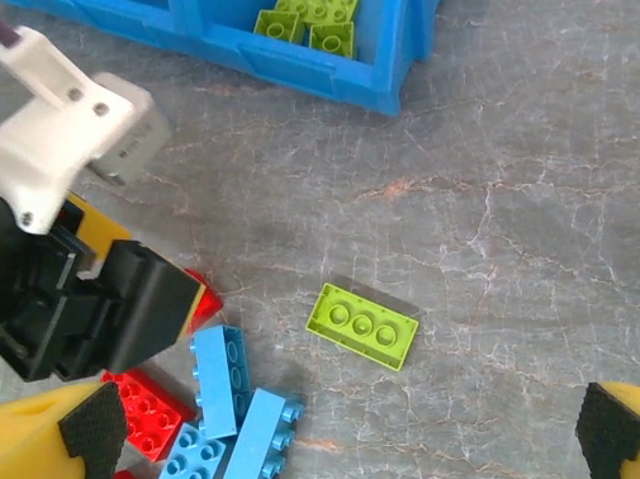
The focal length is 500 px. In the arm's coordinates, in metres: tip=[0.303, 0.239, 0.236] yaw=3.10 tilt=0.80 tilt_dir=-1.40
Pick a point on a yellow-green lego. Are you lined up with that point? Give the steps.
Yellow-green lego: pixel (363, 325)
Spot straight below the gripper: (427, 391)
Offset right in the picture ≈ -0.037 m
Offset up in the picture ≈ 0.040 m
Picture right, in the arm's axes = (cos(yaw), sin(yaw)) = (cos(3.10), sin(3.10)) = (-0.999, 0.042)
Picture up, in the arm's axes = (-sin(yaw), cos(yaw)) = (-0.042, -0.999)
Move = offset right · picture right + offset up · picture up = -0.037 · (-0.999, 0.042) + 0.040 · (-0.042, -0.999) = (0.035, -0.042) m
New position = tip + move = (0.303, 0.239) + (0.035, -0.042) = (0.338, 0.197) m
Length of the move = √(0.035² + (-0.042)²) = 0.055 m
Lined up (within 0.02 m)? 0.055 ≥ 0.02, so no
